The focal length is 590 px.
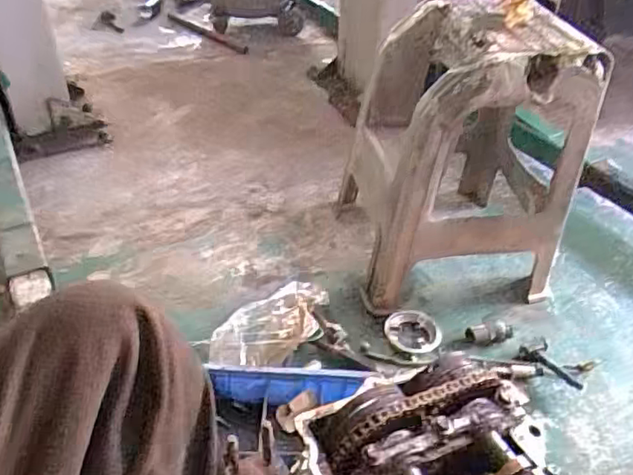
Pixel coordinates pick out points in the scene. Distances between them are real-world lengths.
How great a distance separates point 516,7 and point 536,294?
2.184ft

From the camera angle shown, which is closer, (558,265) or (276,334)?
(276,334)

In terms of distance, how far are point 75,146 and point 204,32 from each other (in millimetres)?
921

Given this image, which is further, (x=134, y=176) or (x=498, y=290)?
(x=134, y=176)

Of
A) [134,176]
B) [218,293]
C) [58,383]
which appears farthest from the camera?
[134,176]

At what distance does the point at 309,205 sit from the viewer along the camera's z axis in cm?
167.5

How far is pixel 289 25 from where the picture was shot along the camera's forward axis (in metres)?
2.57

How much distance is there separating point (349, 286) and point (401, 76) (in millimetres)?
521

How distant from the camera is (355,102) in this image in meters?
2.00

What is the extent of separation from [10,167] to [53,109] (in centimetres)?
30.2

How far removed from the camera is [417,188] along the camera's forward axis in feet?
4.00

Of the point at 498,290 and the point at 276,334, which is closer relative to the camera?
the point at 276,334

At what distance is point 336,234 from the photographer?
5.158 feet

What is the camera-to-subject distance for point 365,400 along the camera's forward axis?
484mm

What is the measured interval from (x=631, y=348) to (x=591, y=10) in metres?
1.81

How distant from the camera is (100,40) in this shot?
222.8 cm

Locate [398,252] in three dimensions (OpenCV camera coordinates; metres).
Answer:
(0.182, 0.032, 1.306)

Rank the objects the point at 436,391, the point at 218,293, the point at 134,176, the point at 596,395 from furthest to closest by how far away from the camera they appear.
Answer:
the point at 134,176, the point at 218,293, the point at 596,395, the point at 436,391

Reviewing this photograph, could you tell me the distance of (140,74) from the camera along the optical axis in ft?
6.75

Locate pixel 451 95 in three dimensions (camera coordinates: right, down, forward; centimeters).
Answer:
(25.6, -27.0, 111.0)

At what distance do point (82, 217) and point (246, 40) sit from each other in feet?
3.74

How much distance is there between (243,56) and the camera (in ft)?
7.71

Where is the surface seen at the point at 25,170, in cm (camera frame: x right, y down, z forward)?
(-81.3, -18.9, 165.6)
